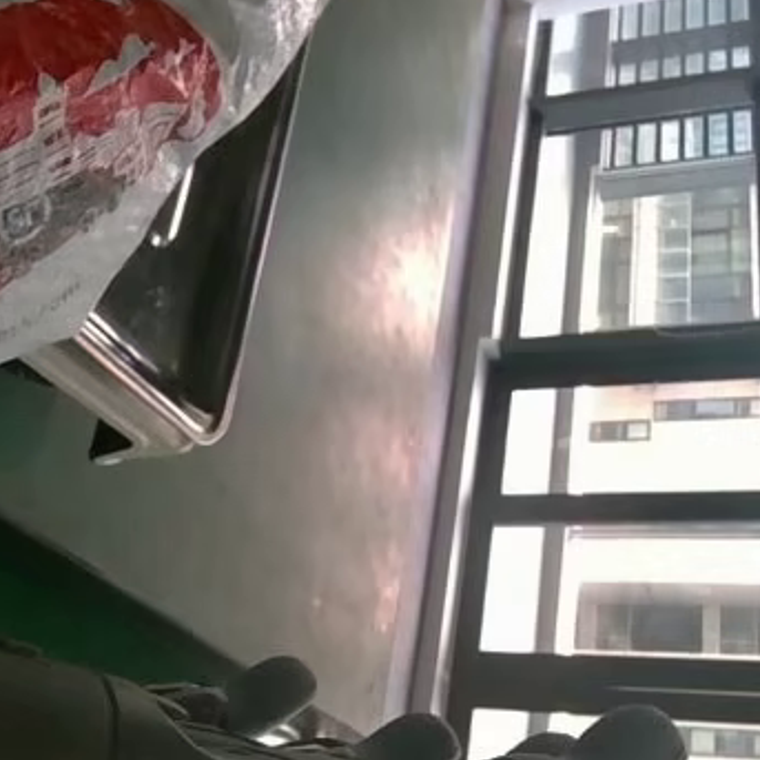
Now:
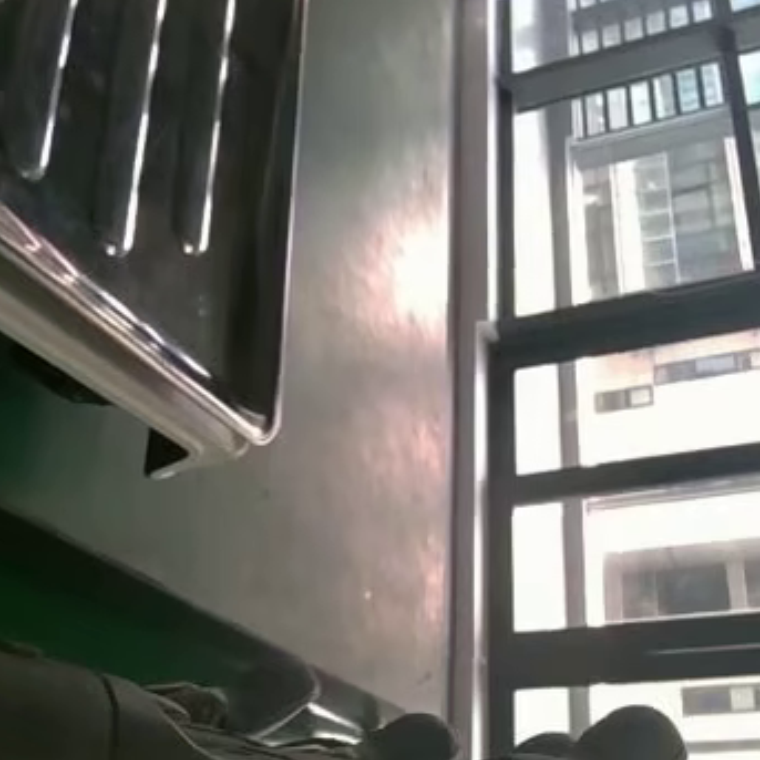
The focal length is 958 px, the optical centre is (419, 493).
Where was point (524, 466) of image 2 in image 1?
[509, 487]
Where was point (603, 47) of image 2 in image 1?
[640, 81]
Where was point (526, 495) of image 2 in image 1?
[508, 516]
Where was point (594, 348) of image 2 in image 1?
[595, 378]
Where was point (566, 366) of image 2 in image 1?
[565, 392]
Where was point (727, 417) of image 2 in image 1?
[719, 462]
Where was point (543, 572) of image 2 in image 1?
[517, 595]
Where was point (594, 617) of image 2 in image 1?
[564, 644]
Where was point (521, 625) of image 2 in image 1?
[488, 645]
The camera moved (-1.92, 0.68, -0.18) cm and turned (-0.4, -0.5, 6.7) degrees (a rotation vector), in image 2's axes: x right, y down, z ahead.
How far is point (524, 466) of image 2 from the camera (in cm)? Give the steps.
In image 1: (509, 487)
Lens distortion: small
Without the rotation = (509, 487) rotated by (0.4, 0.5, -6.7) degrees = (516, 469)
Disparity in x = 516 - 524 = -8 px, too small to triangulate
Depth by eye ≈ 300.0 cm
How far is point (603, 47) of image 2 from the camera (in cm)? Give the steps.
In image 1: (640, 81)
Lens distortion: small
Without the rotation = (640, 81) rotated by (0.4, 0.5, -6.7) degrees = (599, 49)
Disparity in x = 599 - 603 = -4 px, too small to triangulate
Depth by eye ≈ 359.7 cm
